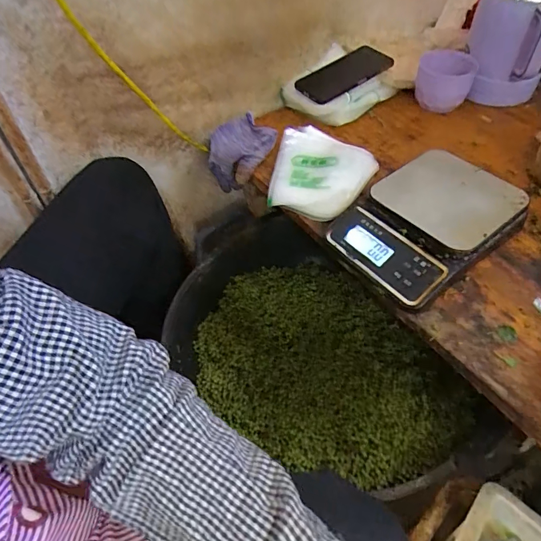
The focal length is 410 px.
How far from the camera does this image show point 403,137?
2.245 ft

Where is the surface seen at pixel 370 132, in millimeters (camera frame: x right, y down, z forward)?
(164, -226, 679)

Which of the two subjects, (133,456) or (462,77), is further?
(462,77)

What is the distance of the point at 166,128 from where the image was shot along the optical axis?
63.6 centimetres

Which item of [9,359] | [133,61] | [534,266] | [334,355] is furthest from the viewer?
[334,355]

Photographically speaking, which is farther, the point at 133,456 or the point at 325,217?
the point at 325,217

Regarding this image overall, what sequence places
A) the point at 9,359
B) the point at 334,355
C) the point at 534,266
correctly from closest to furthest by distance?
1. the point at 9,359
2. the point at 534,266
3. the point at 334,355

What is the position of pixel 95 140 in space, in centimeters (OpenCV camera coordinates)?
(-25.2, -18.8, 59.5)

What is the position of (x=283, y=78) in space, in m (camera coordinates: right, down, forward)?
(0.023, -0.333, 0.717)

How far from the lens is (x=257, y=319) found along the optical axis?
689 millimetres

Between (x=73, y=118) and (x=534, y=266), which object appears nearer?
(x=534, y=266)

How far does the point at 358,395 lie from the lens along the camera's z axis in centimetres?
57.4

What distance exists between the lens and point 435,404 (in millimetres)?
544

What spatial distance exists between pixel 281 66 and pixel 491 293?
50.3 centimetres

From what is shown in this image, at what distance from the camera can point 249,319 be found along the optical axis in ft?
2.26

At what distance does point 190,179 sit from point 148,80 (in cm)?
16.8

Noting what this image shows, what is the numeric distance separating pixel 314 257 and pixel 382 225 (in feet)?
0.87

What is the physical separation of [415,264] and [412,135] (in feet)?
1.01

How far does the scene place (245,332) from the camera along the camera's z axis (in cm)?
68.2

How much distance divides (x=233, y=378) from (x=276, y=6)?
1.932ft

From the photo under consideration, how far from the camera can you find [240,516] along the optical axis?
0.25m

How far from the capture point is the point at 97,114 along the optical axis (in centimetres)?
58.5

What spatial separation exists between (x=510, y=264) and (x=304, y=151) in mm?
315
